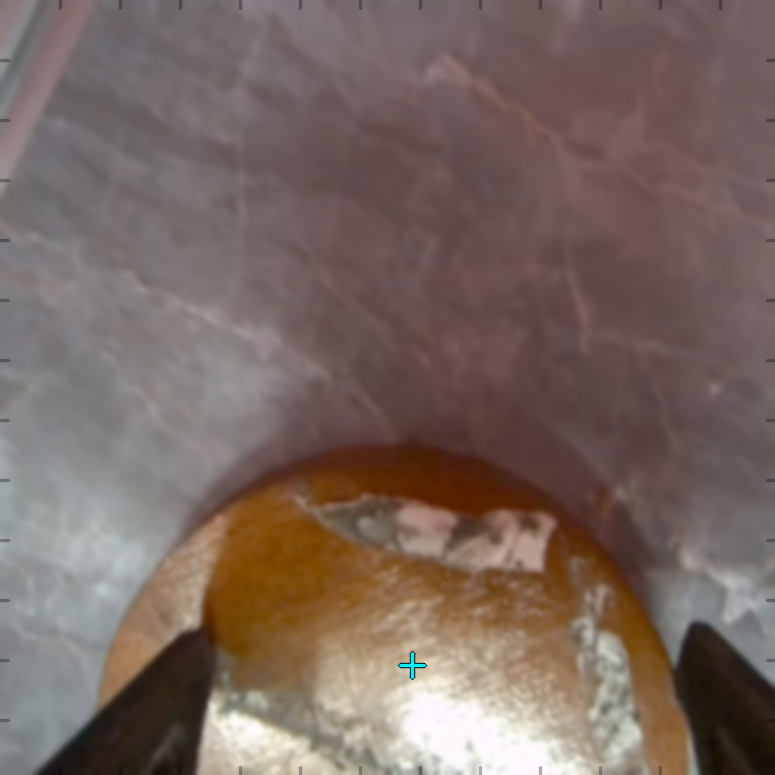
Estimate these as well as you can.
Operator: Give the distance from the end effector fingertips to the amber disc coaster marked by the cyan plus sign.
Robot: Around 0.5 cm.
